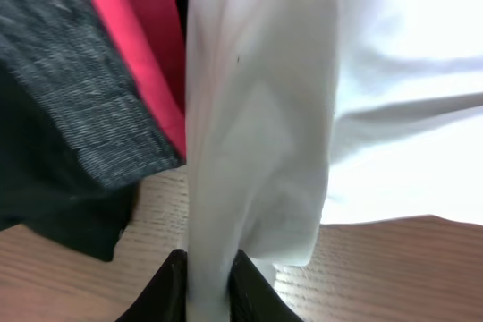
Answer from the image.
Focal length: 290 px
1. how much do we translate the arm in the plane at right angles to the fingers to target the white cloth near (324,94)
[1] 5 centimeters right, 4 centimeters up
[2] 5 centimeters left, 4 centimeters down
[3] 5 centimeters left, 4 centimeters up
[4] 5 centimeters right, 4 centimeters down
1
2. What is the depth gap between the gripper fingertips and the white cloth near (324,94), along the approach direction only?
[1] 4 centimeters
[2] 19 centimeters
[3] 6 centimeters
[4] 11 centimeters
3
